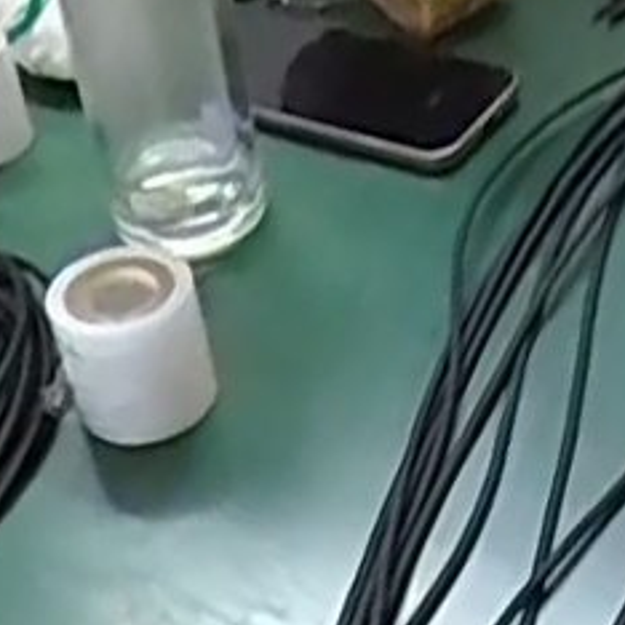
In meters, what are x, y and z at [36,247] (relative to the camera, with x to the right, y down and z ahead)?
(-0.115, -0.027, 0.662)

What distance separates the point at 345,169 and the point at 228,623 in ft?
0.834

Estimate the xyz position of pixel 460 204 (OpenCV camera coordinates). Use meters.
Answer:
(0.062, -0.045, 0.641)

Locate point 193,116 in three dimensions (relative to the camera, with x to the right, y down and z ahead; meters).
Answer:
(-0.049, -0.082, 0.656)

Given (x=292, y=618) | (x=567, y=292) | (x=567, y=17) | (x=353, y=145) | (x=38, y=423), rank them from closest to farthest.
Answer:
(x=292, y=618)
(x=38, y=423)
(x=567, y=292)
(x=353, y=145)
(x=567, y=17)

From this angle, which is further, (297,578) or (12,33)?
(12,33)

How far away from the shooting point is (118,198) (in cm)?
64.5

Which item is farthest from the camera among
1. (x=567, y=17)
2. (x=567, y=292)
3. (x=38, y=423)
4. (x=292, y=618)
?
(x=567, y=17)

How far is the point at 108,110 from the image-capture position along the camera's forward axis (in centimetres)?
64.1

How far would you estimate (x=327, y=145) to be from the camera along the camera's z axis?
0.698 m

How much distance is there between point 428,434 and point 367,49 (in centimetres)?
24.2

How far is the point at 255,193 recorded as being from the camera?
666mm

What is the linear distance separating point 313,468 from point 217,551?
0.166ft

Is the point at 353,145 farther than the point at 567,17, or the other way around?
the point at 567,17

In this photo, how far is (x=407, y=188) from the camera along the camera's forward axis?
665 millimetres

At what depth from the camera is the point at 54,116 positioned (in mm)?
740

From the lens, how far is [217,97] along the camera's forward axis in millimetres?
649

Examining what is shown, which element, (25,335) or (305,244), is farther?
(305,244)

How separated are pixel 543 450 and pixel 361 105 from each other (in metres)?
0.225

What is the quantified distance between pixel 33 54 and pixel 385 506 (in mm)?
345

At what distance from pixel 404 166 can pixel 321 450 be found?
6.71 inches

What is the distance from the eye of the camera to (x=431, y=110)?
0.689 metres

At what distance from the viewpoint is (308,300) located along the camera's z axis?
0.619 meters
